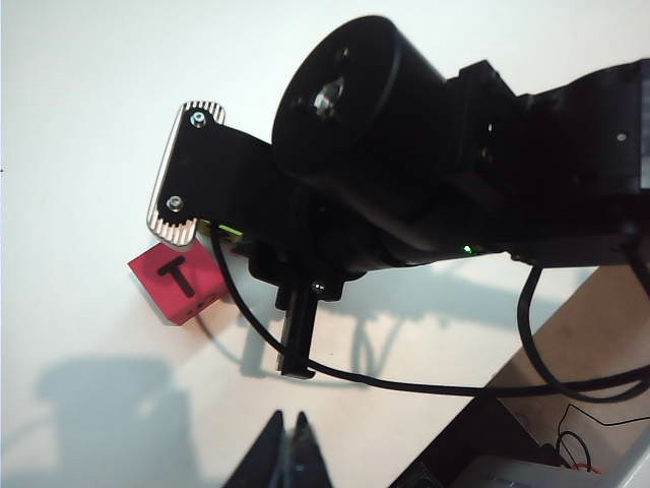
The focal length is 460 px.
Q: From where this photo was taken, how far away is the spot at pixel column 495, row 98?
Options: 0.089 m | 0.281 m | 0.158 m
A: 0.158 m
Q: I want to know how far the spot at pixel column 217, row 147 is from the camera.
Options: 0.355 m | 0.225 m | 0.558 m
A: 0.225 m
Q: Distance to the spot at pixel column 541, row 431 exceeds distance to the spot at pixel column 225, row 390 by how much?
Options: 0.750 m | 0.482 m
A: 0.750 m
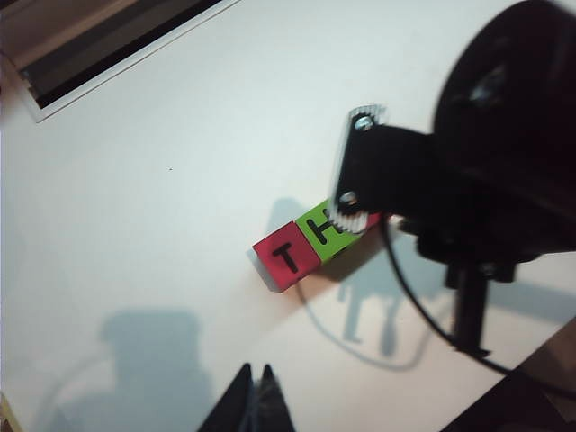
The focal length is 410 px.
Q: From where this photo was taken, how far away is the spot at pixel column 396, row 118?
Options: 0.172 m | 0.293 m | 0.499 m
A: 0.499 m
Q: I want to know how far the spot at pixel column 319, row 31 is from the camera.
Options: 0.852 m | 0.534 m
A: 0.534 m
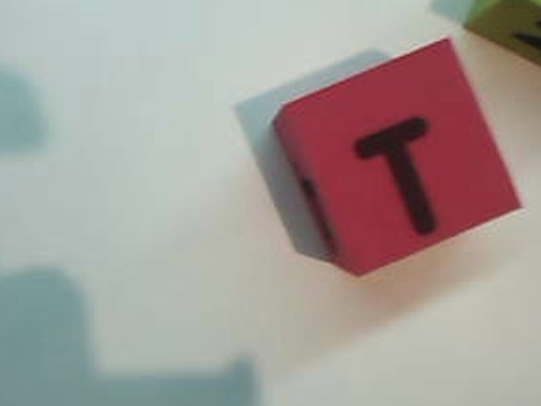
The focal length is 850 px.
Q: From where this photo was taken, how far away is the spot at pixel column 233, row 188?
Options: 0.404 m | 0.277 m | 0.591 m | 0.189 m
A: 0.277 m
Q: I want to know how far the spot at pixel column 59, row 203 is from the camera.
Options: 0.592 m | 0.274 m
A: 0.274 m
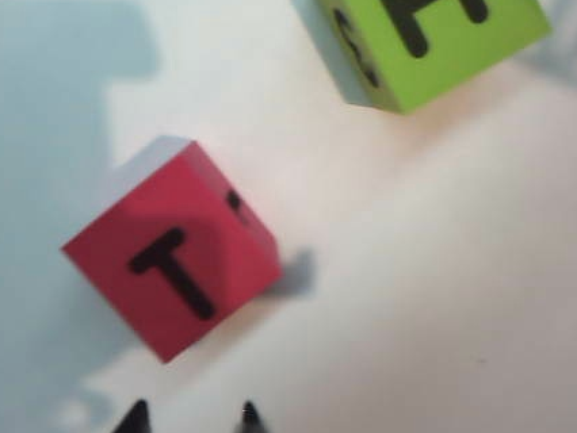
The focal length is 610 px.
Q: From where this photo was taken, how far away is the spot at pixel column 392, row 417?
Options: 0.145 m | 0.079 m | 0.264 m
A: 0.264 m
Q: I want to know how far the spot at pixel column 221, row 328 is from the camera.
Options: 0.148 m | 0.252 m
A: 0.252 m
